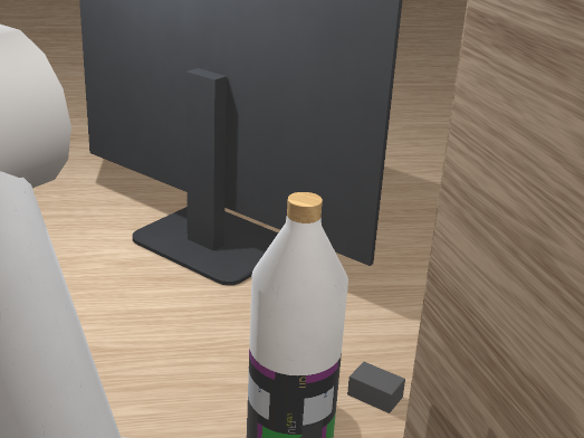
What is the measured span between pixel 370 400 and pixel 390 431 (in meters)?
0.047

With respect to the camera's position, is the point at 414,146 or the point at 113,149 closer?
the point at 113,149

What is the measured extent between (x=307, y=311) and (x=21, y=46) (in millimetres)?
338

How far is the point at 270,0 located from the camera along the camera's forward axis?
39.86 inches

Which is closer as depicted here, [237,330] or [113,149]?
[237,330]

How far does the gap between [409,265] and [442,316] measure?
54.3 cm

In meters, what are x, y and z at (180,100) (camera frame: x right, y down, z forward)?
(-0.167, -0.178, 1.176)

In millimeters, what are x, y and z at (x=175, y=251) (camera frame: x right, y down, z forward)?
(-176, 50, 1197)

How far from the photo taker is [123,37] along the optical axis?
1206 millimetres

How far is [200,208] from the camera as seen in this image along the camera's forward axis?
119.1 cm

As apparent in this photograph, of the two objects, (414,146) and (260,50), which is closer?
(260,50)

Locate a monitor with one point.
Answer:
(237, 100)

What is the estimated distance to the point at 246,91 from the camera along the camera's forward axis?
1.091m

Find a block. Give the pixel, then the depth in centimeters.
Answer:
(376, 387), 90.9 centimeters

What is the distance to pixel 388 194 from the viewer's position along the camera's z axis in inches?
56.76

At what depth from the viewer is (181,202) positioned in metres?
1.370

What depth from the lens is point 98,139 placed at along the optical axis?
1329 mm

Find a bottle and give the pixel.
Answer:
(295, 352)

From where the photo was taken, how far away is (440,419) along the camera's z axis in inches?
27.57

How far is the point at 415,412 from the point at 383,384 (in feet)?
0.545
